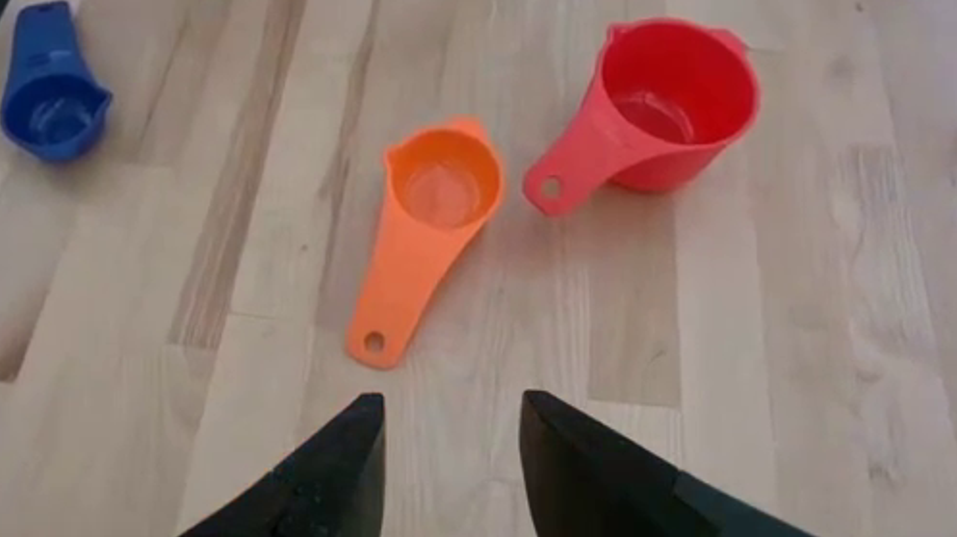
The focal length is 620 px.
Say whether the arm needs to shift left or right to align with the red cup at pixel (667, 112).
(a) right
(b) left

(a) right

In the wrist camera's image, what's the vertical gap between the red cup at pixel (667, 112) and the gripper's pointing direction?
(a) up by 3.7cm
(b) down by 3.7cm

(a) up by 3.7cm

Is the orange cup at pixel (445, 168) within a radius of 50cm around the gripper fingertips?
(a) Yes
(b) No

(a) Yes

